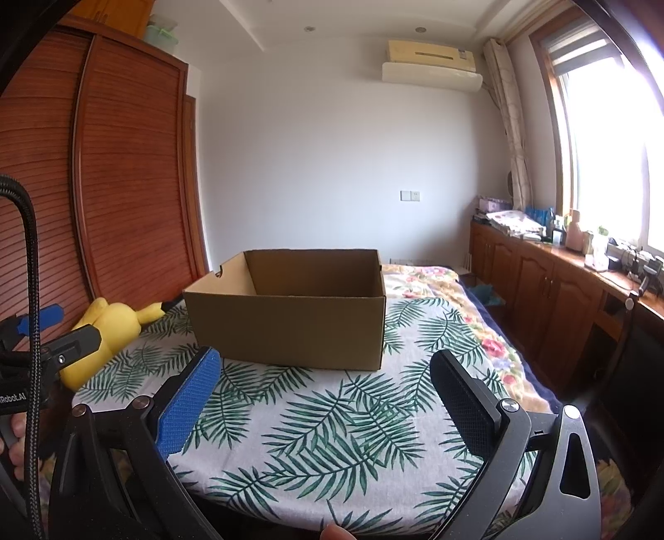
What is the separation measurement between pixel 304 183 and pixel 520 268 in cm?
177.7

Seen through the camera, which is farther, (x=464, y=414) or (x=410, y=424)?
(x=410, y=424)

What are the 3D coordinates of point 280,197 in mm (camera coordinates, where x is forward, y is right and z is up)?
(2135, -388, 681)

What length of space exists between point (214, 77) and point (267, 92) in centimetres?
63.0

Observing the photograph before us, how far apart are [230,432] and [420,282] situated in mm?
1211

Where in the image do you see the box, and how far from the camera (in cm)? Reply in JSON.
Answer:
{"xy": [291, 328], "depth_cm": 34.2}

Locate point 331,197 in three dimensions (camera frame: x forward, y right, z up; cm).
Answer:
(209.1, 5.4, 66.0)

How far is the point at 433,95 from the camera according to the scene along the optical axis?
166.2 centimetres

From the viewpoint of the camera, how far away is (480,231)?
182.7cm

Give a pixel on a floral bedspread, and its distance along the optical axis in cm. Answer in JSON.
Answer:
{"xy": [431, 286], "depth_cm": 123.2}

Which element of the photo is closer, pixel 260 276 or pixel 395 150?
pixel 260 276

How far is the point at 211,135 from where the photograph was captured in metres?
1.97

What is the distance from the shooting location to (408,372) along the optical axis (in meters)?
0.34

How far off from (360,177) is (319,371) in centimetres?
192.6

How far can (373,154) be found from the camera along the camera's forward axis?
1.93 metres

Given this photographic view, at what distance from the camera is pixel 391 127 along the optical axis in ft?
5.98

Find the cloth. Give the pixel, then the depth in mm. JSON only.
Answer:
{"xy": [332, 423], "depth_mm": 268}

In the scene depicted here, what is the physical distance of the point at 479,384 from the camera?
0.07 metres

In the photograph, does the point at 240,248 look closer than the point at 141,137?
No

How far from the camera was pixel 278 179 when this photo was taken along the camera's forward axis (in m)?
2.08
